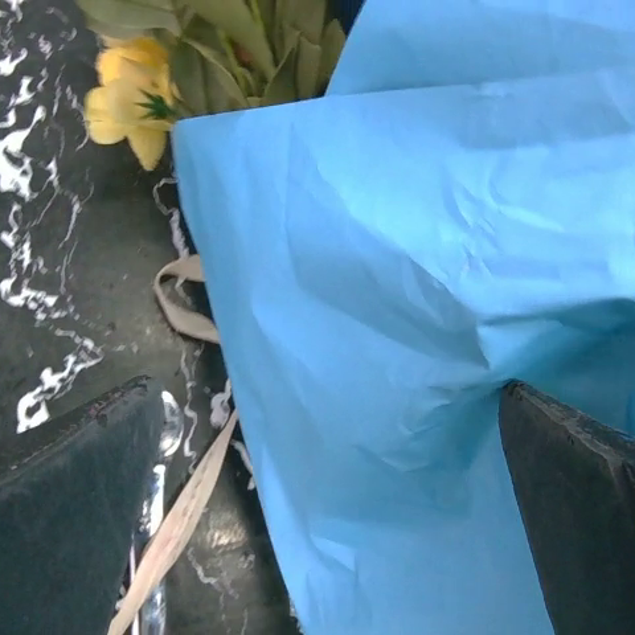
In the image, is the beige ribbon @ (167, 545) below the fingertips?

Yep

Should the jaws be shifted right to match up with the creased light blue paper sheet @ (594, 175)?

Yep

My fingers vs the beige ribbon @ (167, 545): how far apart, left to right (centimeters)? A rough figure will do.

10 left

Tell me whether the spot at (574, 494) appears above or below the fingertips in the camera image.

Below

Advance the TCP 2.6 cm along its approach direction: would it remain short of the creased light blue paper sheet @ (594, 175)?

Nope

